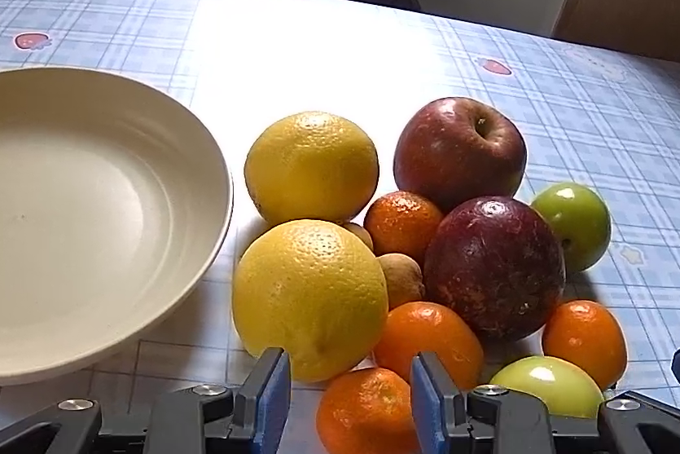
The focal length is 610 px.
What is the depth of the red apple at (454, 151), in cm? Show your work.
True size ≈ 6.1 cm
Edge pixels: (406, 126), (518, 186)
Apparent size = √((518 − 406)² + (186 − 126)²) = 127 px
Distance from the camera = focal length × true size ÷ apparent size = 610 × 6.1 ÷ 127 = 29.3 cm
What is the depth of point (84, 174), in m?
0.274
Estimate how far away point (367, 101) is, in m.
0.384
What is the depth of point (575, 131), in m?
0.416
